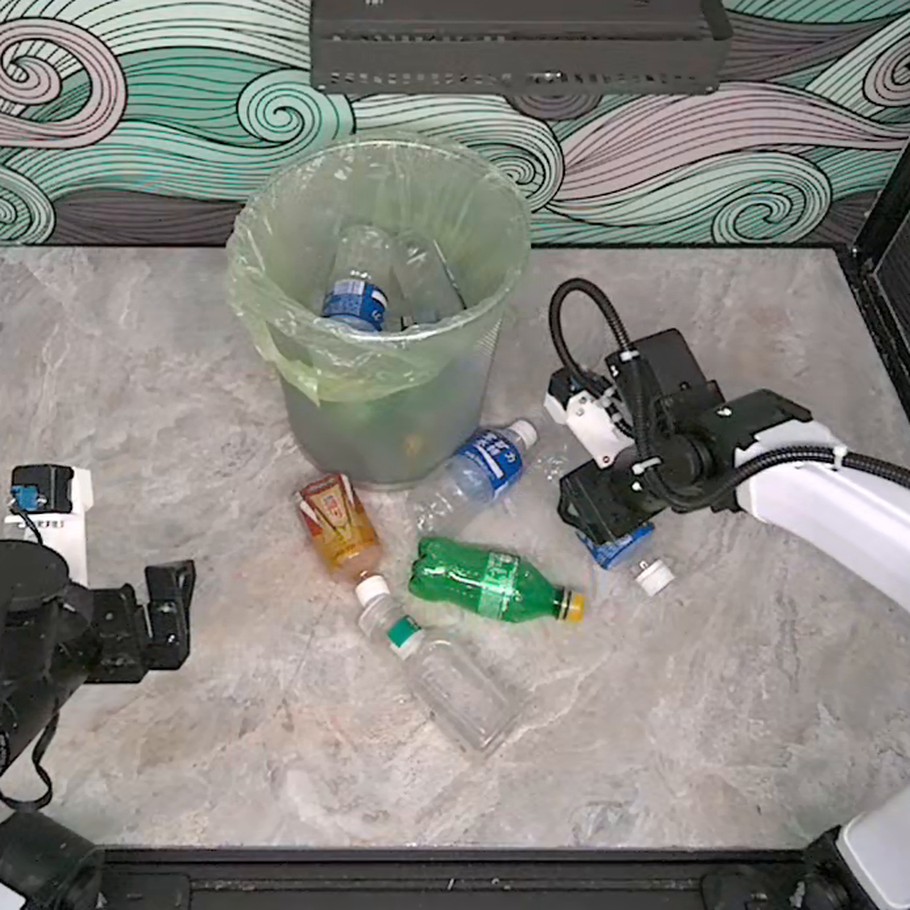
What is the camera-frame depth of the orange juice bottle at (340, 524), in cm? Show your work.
True size ≈ 10.2 cm
Opposite edges: (315, 478), (366, 569)
Apparent size = √((366 − 315)² + (569 − 478)²) = 104 px
Focal length ≈ 950 px
Depth = focal length × true size ÷ apparent size = 950 × 10.2 ÷ 104 = 93.2 cm
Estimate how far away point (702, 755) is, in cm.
83.5
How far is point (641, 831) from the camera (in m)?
0.800
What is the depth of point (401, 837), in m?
0.794
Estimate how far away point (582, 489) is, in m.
0.804
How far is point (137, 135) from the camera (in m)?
1.150
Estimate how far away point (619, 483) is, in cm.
79.3
